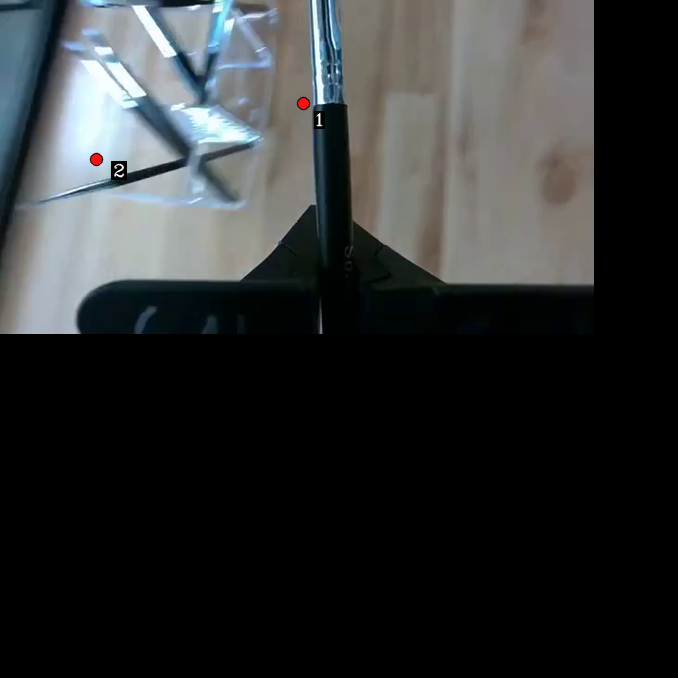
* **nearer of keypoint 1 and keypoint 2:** keypoint 1
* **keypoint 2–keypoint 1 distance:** 21.6 cm
